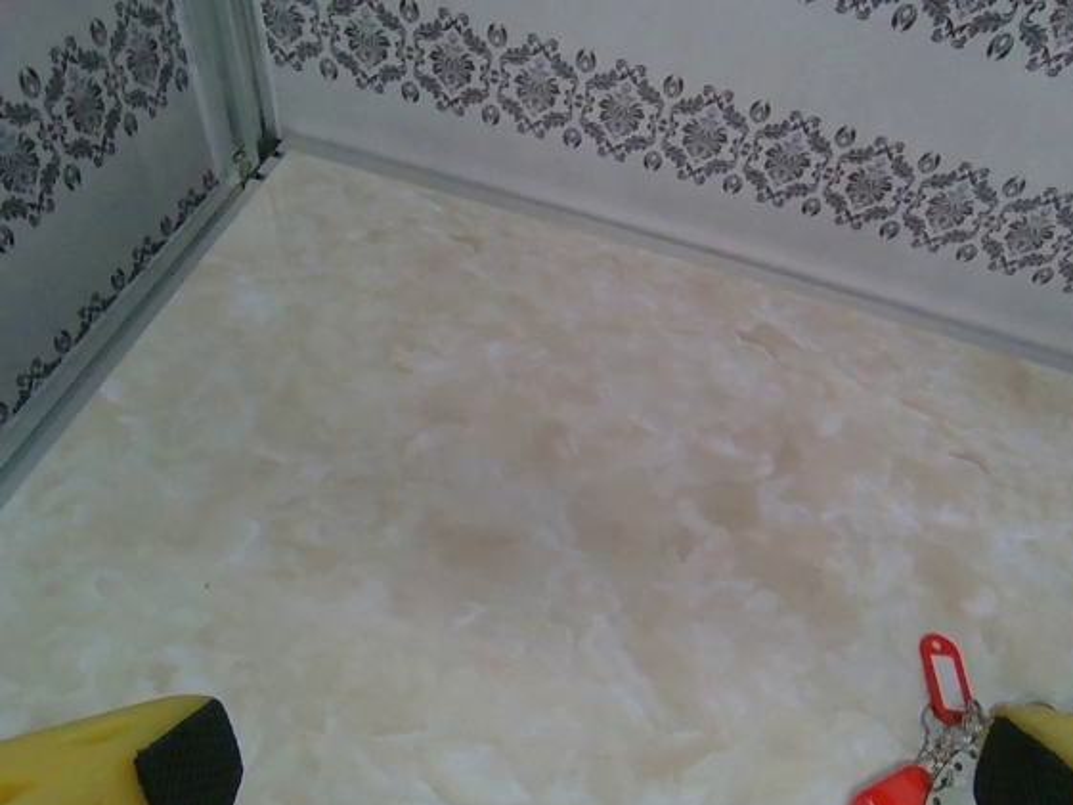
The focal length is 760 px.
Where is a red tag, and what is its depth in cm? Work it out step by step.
Position in the image: (941, 658)
Edges: (935, 635), (956, 720)
Span in pixels = sqrt((956 - 935)^2 + (720 - 635)^2) = 88 px
Real span ≈ 4.5 cm
Depth = focal length * real span / span in pixels = 760 * 4.5 / 88 = 38.9 cm
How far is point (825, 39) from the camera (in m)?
0.455
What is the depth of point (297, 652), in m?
0.343
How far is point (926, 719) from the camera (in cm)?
38.0
